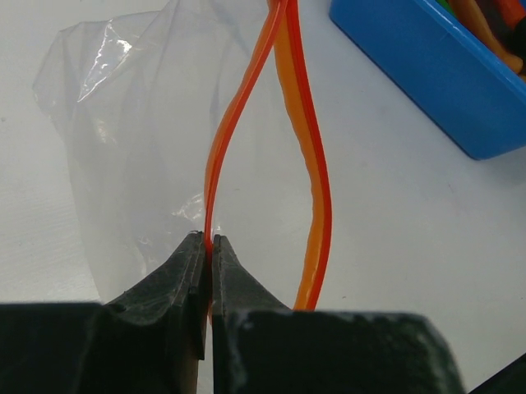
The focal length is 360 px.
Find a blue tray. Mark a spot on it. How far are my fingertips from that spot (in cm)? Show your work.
Where the fingertips would meet: at (210, 240), depth ≈ 14.9 cm
Blue tray: at (491, 114), depth ≈ 46.0 cm
Ahead = object depth - fingertip depth = 46.0 - 14.9 = 31.1 cm
Right of the fingertips ≈ 35.7 cm
Down from the fingertips ≈ -13.0 cm
Straight-line distance = sqrt(ahead^2 + right^2 + down^2) = sqrt(31.1^2 + 35.7^2 + (-13.0)^2) = 49.1 cm
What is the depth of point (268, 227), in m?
0.41
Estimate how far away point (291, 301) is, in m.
0.38
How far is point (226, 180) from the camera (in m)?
0.42
